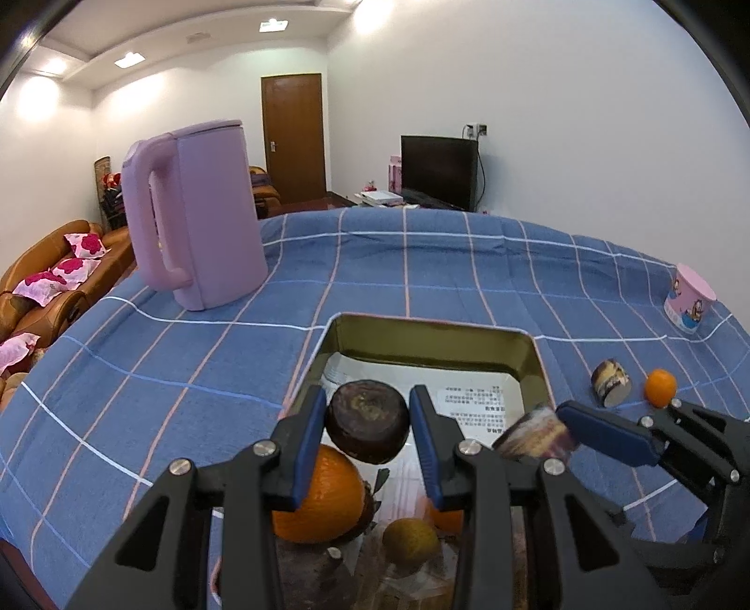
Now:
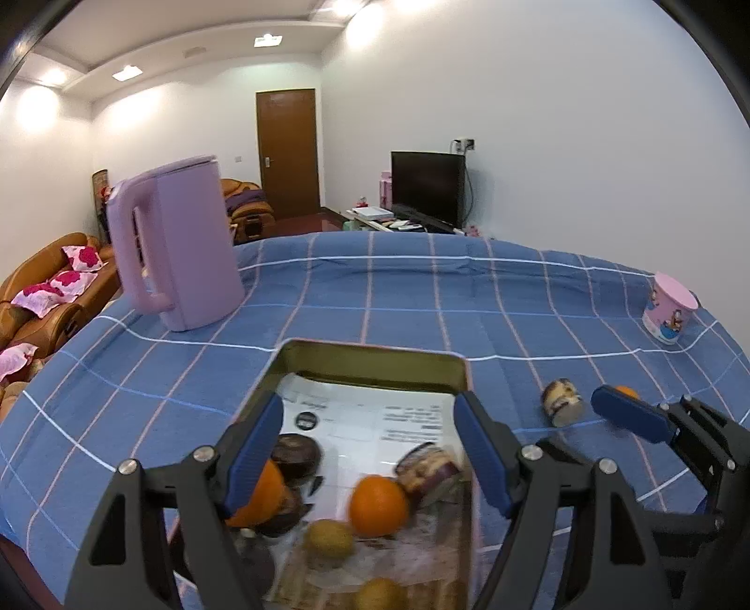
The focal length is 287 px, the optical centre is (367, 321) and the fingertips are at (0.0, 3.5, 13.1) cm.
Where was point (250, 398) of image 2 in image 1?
[304, 379]
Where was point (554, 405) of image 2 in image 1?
[607, 385]
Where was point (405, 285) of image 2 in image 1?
[442, 263]
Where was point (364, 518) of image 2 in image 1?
[443, 513]
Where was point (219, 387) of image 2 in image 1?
[251, 371]
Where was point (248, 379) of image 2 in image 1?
[284, 361]
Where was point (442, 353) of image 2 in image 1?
[505, 329]
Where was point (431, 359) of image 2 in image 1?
[493, 336]
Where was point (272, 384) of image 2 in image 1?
[321, 364]
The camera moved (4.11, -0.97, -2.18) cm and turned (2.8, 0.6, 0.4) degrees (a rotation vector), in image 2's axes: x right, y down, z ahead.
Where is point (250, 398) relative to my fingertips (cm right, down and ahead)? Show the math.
In image 1: (304, 379)
Lens distortion: too large to triangulate
Estimated depth ≈ 17.8 cm
Right of the camera ≈ -7.9 cm
Down from the camera ≈ 5.2 cm
Offset = (right, down, depth) − fingertips = (-7.9, 5.2, 17.8) − (0.0, 3.5, 13.1) = (-7.9, 1.7, 4.7) cm
If I closed now, would that point be between the fingertips? no
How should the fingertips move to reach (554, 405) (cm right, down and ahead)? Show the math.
In image 1: (607, 385)
Lens distortion: too large to triangulate
Estimated depth ≈ 19.0 cm
Right of the camera ≈ 15.3 cm
Down from the camera ≈ 6.9 cm
Offset = (right, down, depth) − fingertips = (15.3, 6.9, 19.0) − (0.0, 3.5, 13.1) = (15.3, 3.4, 5.9) cm
If I closed now, would that point be between the fingertips? no
